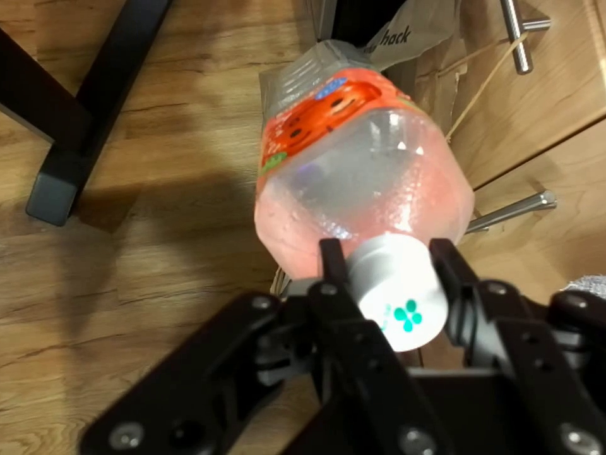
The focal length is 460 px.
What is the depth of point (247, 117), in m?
0.994
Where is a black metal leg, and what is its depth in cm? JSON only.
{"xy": [107, 84], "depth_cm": 91.1}
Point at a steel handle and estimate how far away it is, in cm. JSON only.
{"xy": [542, 201], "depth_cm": 35.5}
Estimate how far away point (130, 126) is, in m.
0.979
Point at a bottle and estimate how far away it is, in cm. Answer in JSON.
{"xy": [362, 184], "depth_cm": 18.1}
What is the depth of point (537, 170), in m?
0.405
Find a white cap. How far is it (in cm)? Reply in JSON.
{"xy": [396, 288], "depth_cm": 14.5}
